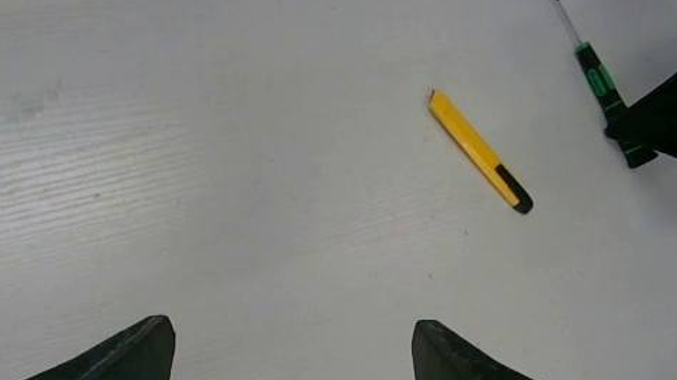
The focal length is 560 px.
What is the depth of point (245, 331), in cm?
32.7
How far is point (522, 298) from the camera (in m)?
0.373
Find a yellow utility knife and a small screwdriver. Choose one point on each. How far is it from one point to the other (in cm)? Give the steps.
Yellow utility knife: at (442, 106), depth ≈ 36.5 cm
Small screwdriver: at (637, 155), depth ≈ 39.7 cm
Difference across the image ≈ 14.9 cm
Depth difference = 39.7 - 36.5 = 3.2 cm
Straight-line distance = √(difference across the image² + depth difference²) = √(14.9² + 3.2²) = 15.2 cm
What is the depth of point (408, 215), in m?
0.359
